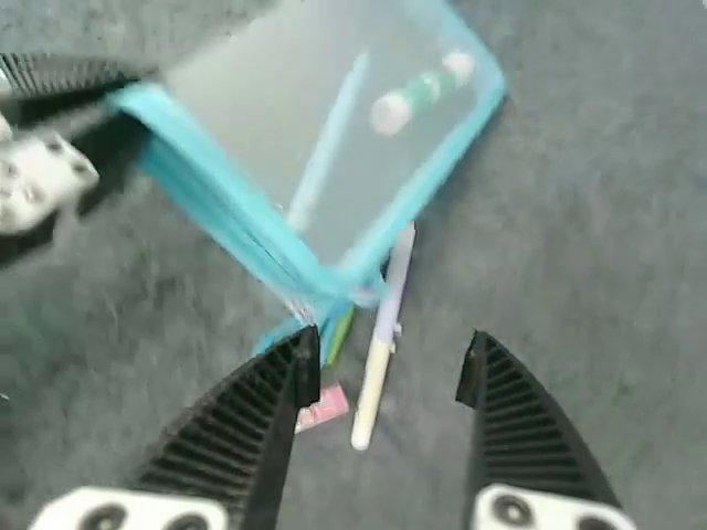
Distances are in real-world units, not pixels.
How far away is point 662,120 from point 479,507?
358 mm

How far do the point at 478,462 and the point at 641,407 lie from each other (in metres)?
0.30

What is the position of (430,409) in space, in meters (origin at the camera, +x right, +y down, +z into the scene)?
(0.041, 0.090, 0.312)

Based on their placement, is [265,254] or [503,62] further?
[503,62]

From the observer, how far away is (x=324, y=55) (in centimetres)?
28.7

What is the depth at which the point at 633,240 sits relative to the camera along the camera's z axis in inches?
13.30

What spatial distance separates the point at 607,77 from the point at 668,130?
57mm

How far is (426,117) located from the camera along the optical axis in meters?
0.31

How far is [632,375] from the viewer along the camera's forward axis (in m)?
0.33

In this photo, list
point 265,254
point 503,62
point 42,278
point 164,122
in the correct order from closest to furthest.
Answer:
point 164,122 → point 265,254 → point 42,278 → point 503,62

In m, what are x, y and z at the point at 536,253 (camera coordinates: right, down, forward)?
(0.113, -0.008, 0.327)

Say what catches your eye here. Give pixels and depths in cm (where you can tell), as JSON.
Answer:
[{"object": "pale blue pen", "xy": [329, 144]}, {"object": "green-and-white stick", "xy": [424, 86], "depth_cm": 30.9}]

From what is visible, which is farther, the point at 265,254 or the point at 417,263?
the point at 417,263

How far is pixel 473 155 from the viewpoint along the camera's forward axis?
32.4 centimetres

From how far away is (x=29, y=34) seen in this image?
0.28 meters

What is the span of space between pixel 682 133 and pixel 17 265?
1.414ft

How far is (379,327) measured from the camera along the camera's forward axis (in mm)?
302

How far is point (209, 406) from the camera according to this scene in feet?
0.32
